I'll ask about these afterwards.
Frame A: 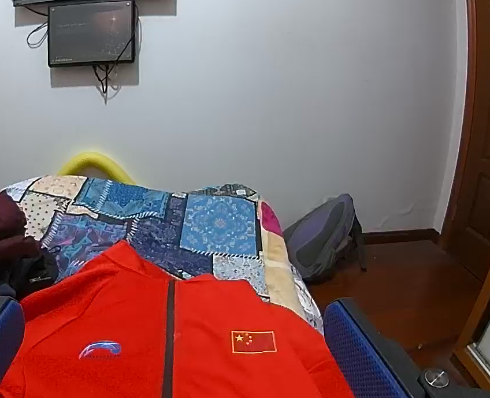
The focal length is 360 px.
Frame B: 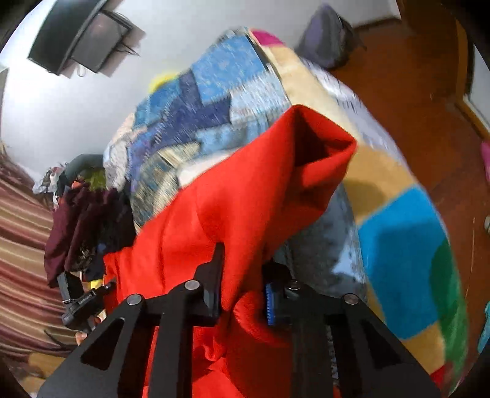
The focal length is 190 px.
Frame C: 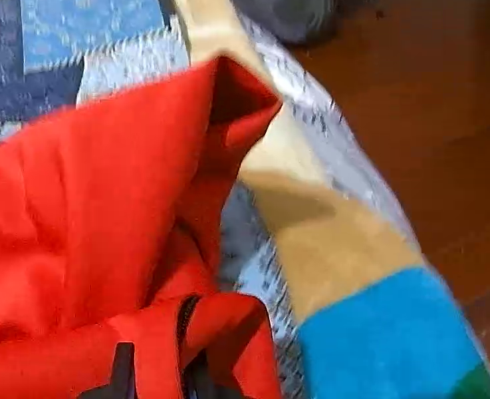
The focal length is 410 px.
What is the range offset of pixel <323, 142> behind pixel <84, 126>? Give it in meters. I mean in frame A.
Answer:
Around 0.31 m.
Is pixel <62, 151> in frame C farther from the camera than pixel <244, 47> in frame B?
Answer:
Nope.
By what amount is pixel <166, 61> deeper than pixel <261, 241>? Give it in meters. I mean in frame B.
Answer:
Around 0.87 m.
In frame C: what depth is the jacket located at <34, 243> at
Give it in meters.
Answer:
Around 0.15 m.
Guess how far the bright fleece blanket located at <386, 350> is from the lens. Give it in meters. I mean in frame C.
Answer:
Around 0.16 m.
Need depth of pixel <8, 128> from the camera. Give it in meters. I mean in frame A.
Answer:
Around 1.43 m.
